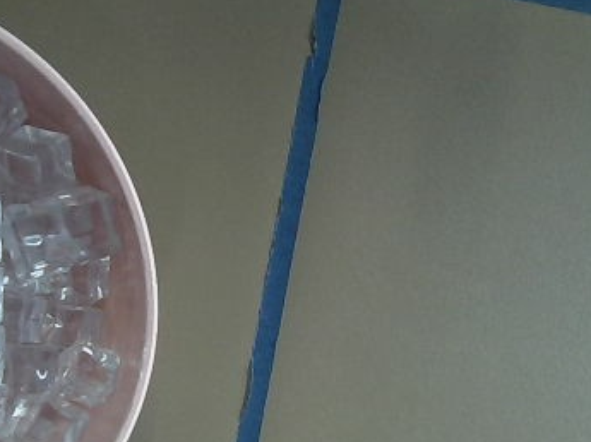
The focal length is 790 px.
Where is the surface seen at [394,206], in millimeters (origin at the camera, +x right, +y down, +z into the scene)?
(43, -6, 351)

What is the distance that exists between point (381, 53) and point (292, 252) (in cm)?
9.3

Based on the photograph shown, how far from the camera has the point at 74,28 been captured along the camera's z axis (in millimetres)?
336

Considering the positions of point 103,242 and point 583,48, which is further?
point 583,48

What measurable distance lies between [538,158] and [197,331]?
168 millimetres

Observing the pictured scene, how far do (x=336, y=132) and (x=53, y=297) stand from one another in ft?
0.457

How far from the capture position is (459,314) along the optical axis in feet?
1.165

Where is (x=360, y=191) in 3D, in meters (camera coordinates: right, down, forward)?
(0.028, -0.013, 0.349)

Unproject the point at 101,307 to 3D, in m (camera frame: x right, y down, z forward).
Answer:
(-0.070, 0.031, 0.284)

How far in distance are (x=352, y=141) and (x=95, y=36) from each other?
4.63 inches

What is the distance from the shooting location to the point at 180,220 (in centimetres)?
34.2

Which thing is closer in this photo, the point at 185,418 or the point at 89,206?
the point at 89,206

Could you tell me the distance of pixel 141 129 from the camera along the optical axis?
0.340 m

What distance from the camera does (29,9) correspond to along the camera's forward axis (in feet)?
1.097

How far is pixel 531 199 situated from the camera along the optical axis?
0.357 meters

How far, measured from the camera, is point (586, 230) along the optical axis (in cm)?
36.0

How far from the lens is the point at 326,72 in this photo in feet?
1.138

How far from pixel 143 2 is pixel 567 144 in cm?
19.4

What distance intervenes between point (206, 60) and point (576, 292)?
7.58 inches

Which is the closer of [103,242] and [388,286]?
[103,242]

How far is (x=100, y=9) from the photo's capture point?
0.337 metres
